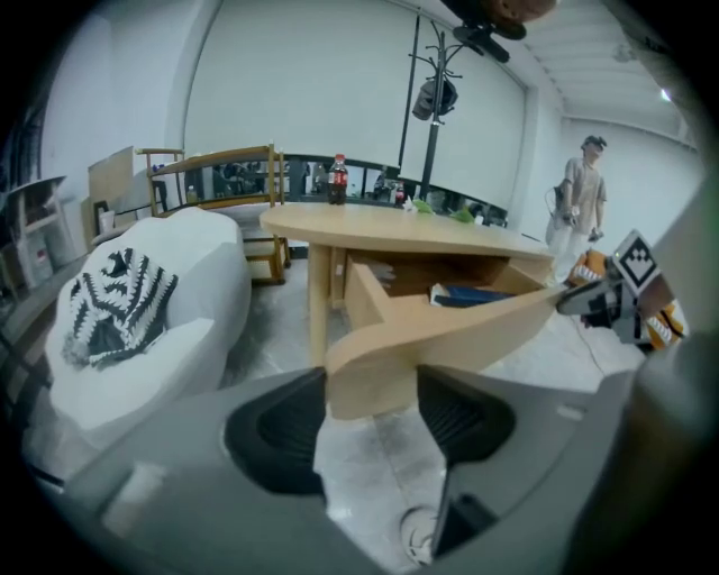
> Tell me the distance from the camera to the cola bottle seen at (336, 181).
Approximately 46.7 cm.
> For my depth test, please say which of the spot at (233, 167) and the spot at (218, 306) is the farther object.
The spot at (233, 167).
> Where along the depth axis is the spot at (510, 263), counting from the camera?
Approximately 29.9 cm.
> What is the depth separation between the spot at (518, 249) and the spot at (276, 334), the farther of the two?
Approximately 29.6 cm.
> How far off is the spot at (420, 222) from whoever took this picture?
Approximately 34.2 cm.
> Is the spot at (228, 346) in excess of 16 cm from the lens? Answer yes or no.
Yes.
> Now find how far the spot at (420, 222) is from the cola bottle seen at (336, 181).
Approximately 30.0 cm.
